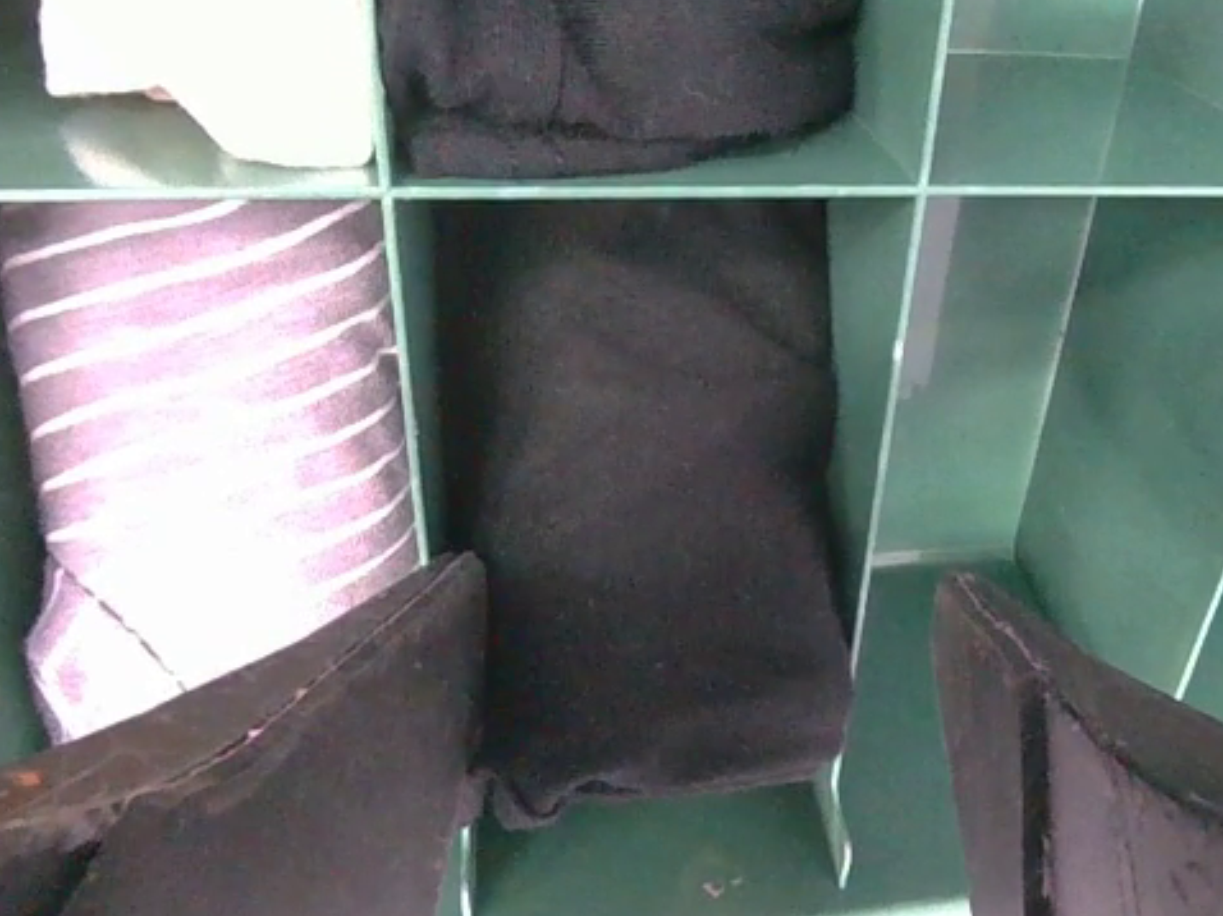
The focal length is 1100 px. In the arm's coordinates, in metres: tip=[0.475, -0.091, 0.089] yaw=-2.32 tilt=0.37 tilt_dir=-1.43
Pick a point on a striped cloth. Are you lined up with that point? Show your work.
Striped cloth: pixel (198, 310)
Where the gripper would land: (703, 588)
Error right in the picture ≈ -0.056 m
Error up in the picture ≈ 0.043 m
Picture right, in the arm's axes = (cos(yaw), sin(yaw)) = (cos(-2.32), sin(-2.32)) = (-0.681, -0.732)
Picture up, in the arm's axes = (-sin(yaw), cos(yaw)) = (0.732, -0.681)
Move = error right × picture right + error up × picture up = -0.056 × (-0.681, -0.732) + 0.043 × (0.732, -0.681) = (0.070, 0.012) m
New position = tip + move = (0.475, -0.091) + (0.070, 0.012) = (0.545, -0.079) m
Distance to move = √(0.070² + 0.012²) = 0.071 m
Lined up (within 0.02 m)? 0.071 ≥ 0.02, so no
